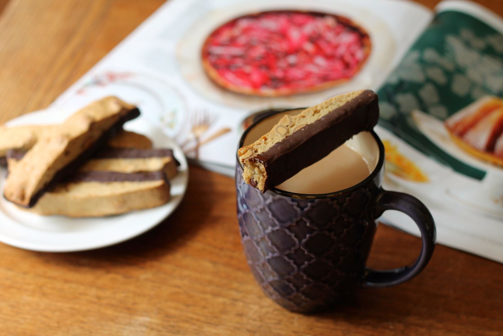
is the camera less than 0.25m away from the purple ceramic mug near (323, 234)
nope
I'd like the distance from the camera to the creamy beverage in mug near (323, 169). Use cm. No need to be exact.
44cm
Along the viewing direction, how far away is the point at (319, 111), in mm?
418mm
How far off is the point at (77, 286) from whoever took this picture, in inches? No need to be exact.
20in
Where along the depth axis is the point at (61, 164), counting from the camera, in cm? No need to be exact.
51cm
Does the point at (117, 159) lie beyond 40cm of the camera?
yep
